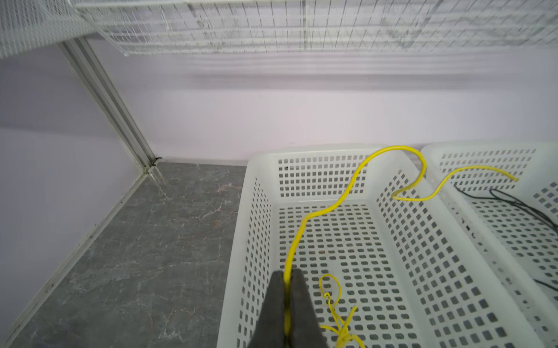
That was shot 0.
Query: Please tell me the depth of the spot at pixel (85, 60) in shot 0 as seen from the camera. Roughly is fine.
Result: 15 in
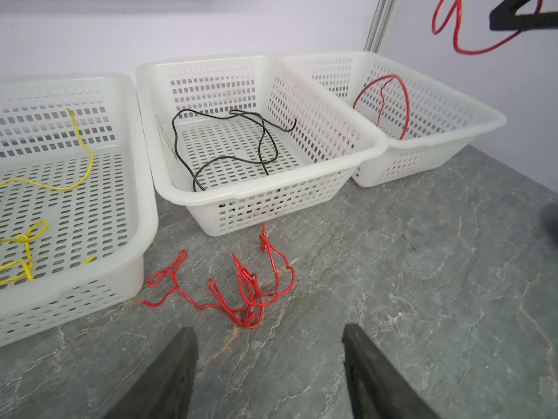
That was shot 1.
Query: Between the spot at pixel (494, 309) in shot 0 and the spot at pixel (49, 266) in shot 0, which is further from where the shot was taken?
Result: the spot at pixel (49, 266) in shot 0
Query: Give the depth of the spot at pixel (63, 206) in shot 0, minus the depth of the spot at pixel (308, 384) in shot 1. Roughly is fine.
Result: 6 in
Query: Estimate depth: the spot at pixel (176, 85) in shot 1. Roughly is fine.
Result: 16 in
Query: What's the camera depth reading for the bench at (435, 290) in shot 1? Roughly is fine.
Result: 11 in
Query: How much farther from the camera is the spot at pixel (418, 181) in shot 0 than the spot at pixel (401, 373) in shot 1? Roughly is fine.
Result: 2 in
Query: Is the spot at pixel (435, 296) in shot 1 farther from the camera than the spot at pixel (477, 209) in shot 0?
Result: no
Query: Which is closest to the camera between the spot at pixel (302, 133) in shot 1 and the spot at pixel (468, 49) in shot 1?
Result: the spot at pixel (302, 133) in shot 1
